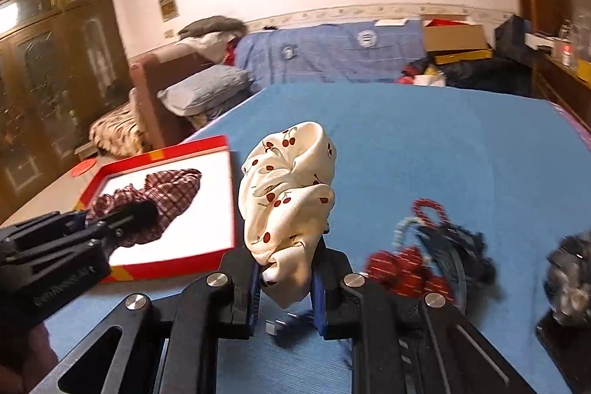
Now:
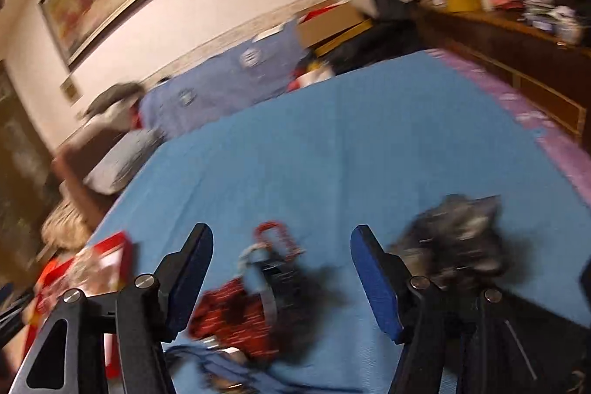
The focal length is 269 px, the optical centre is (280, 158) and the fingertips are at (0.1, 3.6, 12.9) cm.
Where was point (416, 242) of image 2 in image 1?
[575, 258]
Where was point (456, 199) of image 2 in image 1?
out of view
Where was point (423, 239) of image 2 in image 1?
[580, 257]
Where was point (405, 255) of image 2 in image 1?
[568, 267]
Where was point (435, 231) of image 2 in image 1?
[586, 252]
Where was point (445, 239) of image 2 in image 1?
out of view
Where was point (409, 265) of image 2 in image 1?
[571, 277]
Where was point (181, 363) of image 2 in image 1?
[317, 332]
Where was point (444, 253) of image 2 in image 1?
[588, 272]
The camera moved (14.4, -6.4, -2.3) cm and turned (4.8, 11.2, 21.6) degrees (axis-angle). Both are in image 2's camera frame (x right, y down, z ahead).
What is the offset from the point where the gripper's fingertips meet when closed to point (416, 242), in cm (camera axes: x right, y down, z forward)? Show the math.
In image 1: (575, 258)
Lens distortion: too large to triangulate
Depth ~ 17.6 cm
Right of the camera ~ 10.3 cm
Down from the camera ~ 6.3 cm
From the fingertips = (right, down, depth) - fingertips = (10.3, 6.3, 17.6) - (0.1, 3.6, 12.9) = (10.2, 2.7, 4.7) cm
Would the fingertips close on that exact spot? no
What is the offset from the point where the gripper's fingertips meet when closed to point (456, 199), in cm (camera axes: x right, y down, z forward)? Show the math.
In image 1: out of view, so can't triangulate
Depth ~ 17.6 cm
Right of the camera ~ 13.9 cm
Down from the camera ~ 3.2 cm
From the fingertips = (right, down, depth) - fingertips = (13.9, 3.2, 17.6) - (0.1, 3.6, 12.9) = (13.8, -0.4, 4.7) cm
Would the fingertips close on that exact spot? no
